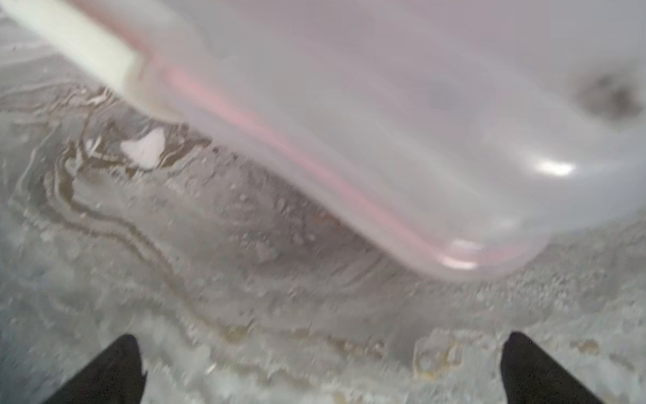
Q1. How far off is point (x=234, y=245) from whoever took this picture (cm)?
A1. Its depth is about 17.0 cm.

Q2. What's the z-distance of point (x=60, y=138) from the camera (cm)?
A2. Approximately 17.8 cm.

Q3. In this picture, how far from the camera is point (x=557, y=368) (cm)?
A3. 8.8 cm or so.

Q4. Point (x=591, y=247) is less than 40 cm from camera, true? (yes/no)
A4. Yes

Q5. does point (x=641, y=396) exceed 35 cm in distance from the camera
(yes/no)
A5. No

